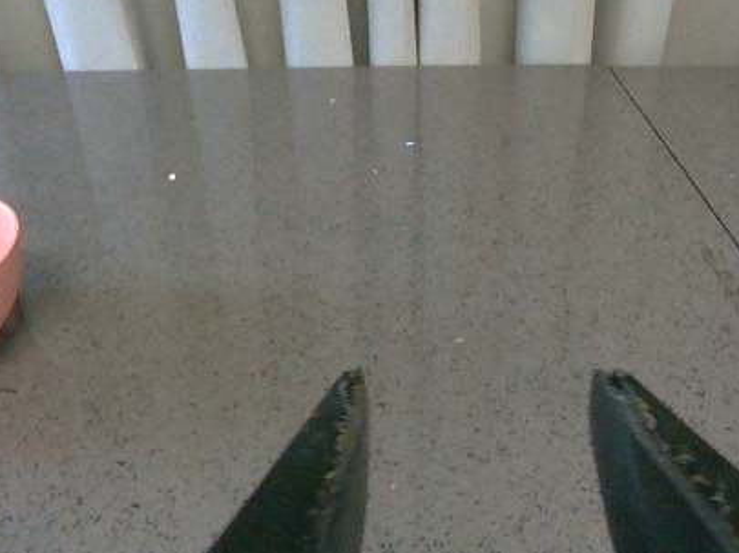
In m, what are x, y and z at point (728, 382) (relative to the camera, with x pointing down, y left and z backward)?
(0.048, -0.162, -0.325)

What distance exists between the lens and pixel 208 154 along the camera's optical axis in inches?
21.77

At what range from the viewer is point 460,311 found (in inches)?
14.82

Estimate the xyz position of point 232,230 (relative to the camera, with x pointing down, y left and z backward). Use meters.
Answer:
(-0.029, 0.085, -0.453)

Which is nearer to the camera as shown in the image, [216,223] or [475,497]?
[475,497]

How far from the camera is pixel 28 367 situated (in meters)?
0.353

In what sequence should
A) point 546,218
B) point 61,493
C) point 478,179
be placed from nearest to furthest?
point 61,493
point 546,218
point 478,179

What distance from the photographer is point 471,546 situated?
10.34 inches

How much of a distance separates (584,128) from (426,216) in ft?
0.630

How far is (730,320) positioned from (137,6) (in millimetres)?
621

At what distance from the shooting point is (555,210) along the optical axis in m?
0.461

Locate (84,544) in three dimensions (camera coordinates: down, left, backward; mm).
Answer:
(96, 102, -271)

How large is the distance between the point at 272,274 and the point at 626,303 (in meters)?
0.193

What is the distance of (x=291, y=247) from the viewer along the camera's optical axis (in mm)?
437

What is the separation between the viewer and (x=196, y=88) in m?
0.667

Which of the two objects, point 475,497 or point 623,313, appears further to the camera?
point 623,313

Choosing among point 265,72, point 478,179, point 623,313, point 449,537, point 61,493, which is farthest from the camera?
point 265,72

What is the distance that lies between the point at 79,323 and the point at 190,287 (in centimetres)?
5.9

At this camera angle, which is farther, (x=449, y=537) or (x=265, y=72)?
(x=265, y=72)

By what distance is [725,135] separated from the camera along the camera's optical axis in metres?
0.551

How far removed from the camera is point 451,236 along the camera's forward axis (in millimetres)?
440

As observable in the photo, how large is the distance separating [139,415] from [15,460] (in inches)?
1.97

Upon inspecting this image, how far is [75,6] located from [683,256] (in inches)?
23.67
